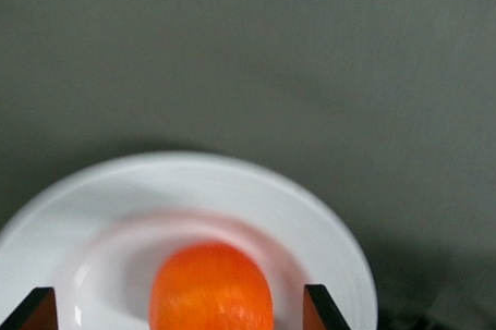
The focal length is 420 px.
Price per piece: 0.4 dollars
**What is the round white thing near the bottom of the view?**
It is a white plate or shallow dish.

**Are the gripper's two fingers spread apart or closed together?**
Spread apart

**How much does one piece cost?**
One piece costs 0.4 dollars.

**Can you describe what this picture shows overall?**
A round, bright orange item that looks like a piece of fruit sits on a white dish against a plain grey surface. The dark tips of a gripper reach in from the bottom edge, and something dark and hard to make out is in the lower right corner.

**How far must the end effector move forward until its tips are level with the orange at column 212, row 310?**
Around 3.5cm

